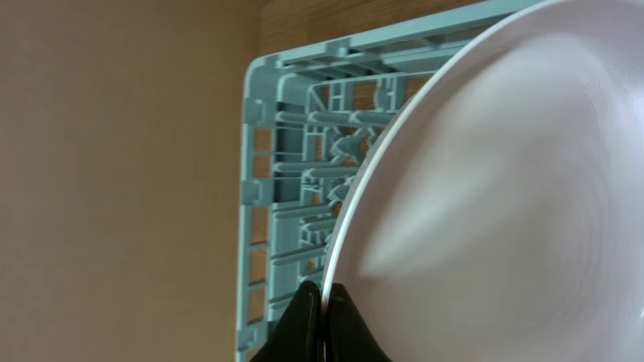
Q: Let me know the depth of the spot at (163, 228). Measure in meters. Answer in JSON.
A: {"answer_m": 0.483}
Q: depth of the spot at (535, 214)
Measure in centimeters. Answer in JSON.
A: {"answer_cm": 13.0}
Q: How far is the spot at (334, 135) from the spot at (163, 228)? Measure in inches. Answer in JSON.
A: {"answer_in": 11.6}
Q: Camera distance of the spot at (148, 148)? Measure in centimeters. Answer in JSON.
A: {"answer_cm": 46.0}
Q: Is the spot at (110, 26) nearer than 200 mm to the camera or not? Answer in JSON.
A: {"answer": false}
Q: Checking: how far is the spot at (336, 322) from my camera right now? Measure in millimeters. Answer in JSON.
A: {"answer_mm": 69}
